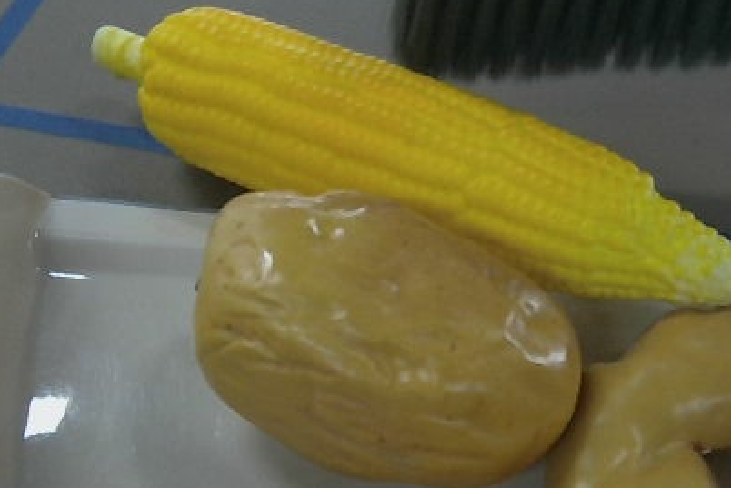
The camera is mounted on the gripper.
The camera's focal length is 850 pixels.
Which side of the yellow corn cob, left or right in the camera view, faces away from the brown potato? left
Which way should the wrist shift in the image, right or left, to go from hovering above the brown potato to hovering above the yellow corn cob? left
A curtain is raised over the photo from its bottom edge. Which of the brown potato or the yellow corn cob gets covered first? the brown potato
